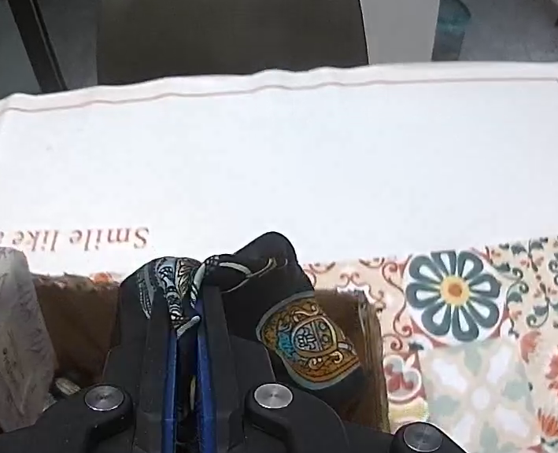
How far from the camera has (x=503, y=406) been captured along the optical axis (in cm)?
33.9

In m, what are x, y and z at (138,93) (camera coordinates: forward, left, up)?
(0.586, 0.177, 0.170)

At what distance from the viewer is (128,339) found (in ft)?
0.328

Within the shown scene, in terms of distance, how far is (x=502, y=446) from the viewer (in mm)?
319

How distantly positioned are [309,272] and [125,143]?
0.873 ft

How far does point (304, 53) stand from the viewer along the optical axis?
2.050 ft

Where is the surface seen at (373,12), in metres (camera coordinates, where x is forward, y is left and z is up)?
(1.380, -0.314, 0.645)

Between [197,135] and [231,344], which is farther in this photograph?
[197,135]

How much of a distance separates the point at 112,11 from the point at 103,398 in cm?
63.5

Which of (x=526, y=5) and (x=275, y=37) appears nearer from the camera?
(x=275, y=37)

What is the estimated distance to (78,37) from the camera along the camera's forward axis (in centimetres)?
207.2

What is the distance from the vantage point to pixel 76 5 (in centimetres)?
231.7

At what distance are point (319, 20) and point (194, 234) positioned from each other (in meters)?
0.350

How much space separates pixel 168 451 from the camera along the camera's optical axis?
73 millimetres

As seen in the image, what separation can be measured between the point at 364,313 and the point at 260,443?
0.527ft

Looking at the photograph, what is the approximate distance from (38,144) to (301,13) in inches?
15.01

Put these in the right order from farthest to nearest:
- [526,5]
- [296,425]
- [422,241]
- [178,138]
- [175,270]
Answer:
[526,5]
[178,138]
[422,241]
[175,270]
[296,425]

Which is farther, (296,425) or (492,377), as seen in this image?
(492,377)

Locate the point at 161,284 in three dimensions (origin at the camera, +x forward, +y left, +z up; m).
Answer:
(0.122, 0.030, -0.015)

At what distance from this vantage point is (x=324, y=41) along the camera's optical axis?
61.9 centimetres

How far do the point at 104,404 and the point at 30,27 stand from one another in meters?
1.679

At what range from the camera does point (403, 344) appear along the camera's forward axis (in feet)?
1.238

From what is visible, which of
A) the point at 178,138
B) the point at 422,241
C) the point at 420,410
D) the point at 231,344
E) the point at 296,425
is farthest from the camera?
the point at 178,138
